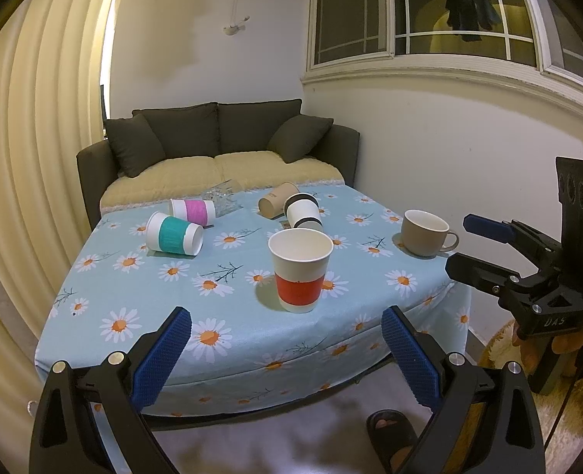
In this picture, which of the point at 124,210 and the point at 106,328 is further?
the point at 124,210

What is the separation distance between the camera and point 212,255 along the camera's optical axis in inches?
15.89

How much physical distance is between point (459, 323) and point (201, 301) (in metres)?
0.537

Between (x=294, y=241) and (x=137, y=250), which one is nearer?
(x=294, y=241)

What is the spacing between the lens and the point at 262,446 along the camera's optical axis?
0.412 metres

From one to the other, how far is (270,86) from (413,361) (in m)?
1.750

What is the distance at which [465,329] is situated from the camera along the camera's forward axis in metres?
0.409

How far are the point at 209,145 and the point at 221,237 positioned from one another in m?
1.077

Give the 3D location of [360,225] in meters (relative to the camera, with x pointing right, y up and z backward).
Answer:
(0.160, 0.027, -0.538)

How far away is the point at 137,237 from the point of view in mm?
436

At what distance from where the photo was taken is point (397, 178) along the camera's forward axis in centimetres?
93.7

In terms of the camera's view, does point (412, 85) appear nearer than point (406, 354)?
No

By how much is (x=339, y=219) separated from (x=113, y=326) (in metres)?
0.502

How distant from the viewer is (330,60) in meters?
1.170

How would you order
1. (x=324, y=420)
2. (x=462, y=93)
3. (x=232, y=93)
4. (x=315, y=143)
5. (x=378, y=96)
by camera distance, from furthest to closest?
(x=232, y=93) > (x=315, y=143) > (x=378, y=96) > (x=462, y=93) > (x=324, y=420)

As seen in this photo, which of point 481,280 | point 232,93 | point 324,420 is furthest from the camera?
point 232,93

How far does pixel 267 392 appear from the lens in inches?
12.83

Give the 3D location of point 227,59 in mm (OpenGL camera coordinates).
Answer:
(-415, 1185, -1221)

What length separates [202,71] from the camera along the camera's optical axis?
120.5cm

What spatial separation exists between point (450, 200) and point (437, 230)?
0.451 metres

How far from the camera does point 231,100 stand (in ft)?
4.522

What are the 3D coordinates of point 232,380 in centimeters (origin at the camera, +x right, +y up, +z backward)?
(-7.7, -18.8, -26.5)

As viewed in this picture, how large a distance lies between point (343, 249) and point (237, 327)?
0.252m
